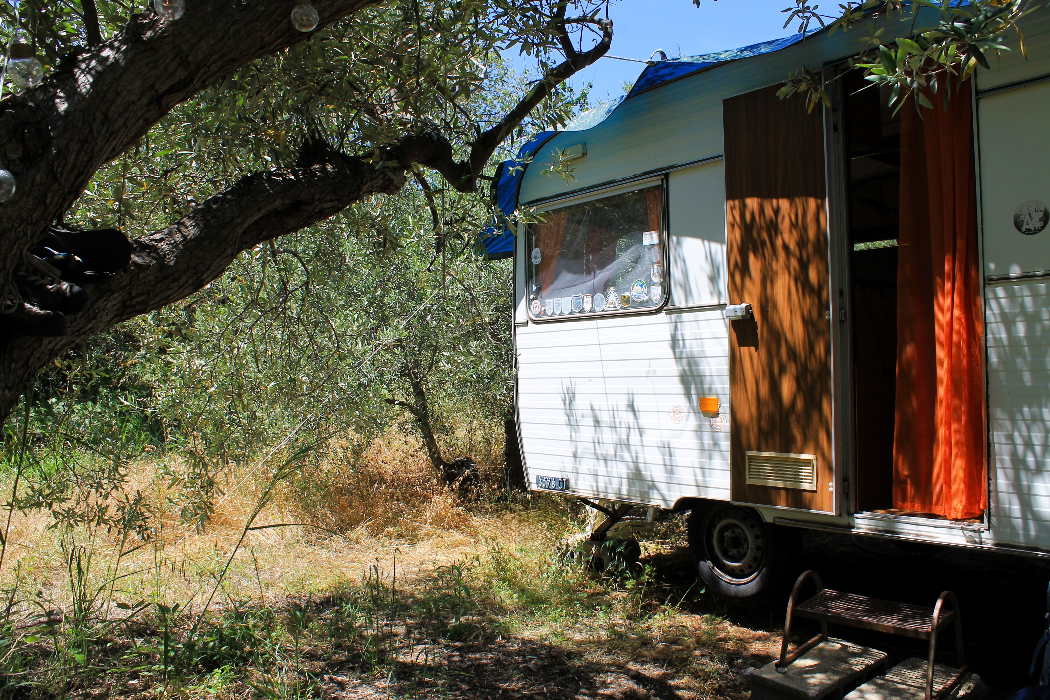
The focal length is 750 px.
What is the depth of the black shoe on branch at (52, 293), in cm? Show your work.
Opposite edges: (16, 283), (89, 301)
True size: about 23.5 cm
Apparent size = sqrt((89 - 16)^2 + (301 - 283)^2) = 75 px
Depth = focal length * true size / apparent size = 750 * 23.5 / 75 = 235.0 cm
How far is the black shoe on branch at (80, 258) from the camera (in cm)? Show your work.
Opposite edges: (30, 252), (131, 254)
True size: about 34.2 cm
Apparent size = sqrt((131 - 30)^2 + (254 - 252)^2) = 101 px
Depth = focal length * true size / apparent size = 750 * 34.2 / 101 = 254.0 cm
